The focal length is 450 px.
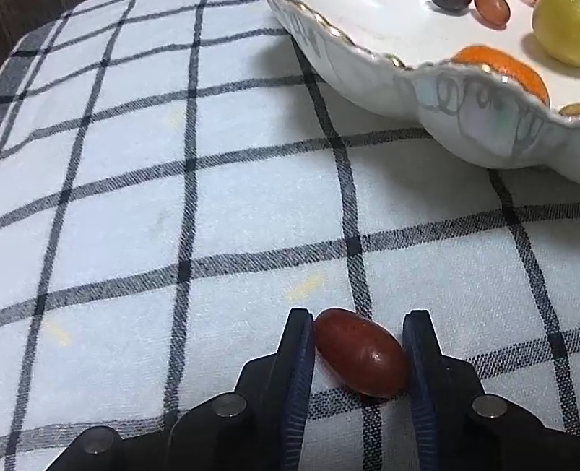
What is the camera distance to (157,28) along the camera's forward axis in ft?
0.869

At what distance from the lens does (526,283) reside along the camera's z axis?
5.38 inches

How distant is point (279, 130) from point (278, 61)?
0.056 meters

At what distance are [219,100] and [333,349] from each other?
142 millimetres

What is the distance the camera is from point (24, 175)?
19.4cm

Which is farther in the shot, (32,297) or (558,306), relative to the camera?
(32,297)

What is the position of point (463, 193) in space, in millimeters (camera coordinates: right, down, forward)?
(67, -16, 163)

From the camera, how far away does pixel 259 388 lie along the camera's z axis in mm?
88

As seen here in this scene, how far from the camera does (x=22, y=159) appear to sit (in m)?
0.201

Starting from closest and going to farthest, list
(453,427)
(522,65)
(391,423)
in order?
(453,427) < (391,423) < (522,65)

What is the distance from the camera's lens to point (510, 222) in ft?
0.499

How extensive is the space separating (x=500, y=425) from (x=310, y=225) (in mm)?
106

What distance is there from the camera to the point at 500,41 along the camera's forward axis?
214 millimetres

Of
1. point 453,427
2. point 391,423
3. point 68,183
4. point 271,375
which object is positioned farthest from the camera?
point 68,183

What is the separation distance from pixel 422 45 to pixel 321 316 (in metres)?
0.167

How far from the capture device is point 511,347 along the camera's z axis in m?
0.124

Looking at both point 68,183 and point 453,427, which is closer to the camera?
point 453,427

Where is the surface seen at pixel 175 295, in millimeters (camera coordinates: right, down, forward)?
(-40, 21, 150)

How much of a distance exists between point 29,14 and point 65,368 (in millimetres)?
368

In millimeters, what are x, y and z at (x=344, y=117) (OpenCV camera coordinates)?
(24, -53, 195)

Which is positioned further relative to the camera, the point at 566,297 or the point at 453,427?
the point at 566,297

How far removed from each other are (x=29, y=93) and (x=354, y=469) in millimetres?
271

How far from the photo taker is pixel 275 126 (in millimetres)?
195
